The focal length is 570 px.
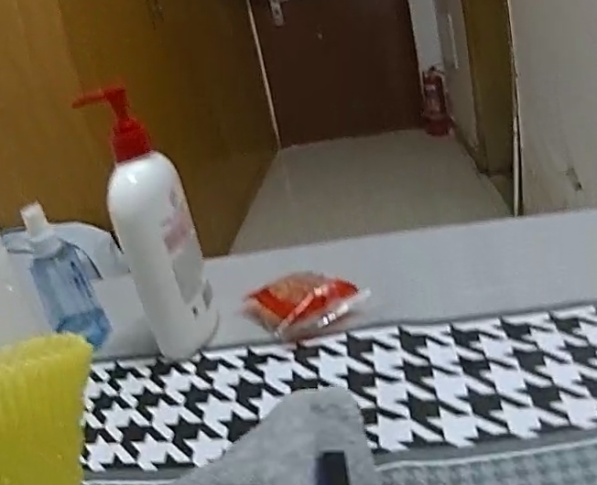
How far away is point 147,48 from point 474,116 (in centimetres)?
172.3

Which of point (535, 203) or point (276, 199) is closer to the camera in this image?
point (535, 203)

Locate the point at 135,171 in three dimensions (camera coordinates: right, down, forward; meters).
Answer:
(-0.107, -0.049, 0.358)

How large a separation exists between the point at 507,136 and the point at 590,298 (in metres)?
2.507

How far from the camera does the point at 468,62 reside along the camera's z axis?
2664 millimetres

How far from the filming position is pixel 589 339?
0.328m

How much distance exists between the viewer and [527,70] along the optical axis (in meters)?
1.728

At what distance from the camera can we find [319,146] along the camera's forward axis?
382.9 cm

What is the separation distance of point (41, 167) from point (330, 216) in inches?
58.11

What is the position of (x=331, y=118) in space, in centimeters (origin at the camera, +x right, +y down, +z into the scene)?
(22.5, -87.1, 386.4)

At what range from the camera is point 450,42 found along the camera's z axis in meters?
3.080

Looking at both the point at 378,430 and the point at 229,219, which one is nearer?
the point at 378,430

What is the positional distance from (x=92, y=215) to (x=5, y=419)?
1.421 metres

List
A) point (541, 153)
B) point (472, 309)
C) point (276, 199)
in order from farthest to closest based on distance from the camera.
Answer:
point (276, 199) → point (541, 153) → point (472, 309)

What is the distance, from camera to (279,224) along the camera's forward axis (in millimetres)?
2681

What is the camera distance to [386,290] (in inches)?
17.01

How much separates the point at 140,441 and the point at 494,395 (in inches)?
8.54

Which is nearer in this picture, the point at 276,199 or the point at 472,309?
the point at 472,309

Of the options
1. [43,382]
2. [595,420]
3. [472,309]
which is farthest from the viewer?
[472,309]

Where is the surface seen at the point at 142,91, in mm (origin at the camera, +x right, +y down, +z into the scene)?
(-507, -506, 1760)

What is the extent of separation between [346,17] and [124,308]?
349.2 cm

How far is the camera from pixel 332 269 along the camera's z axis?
47.7 cm

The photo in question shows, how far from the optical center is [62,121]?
139.0cm
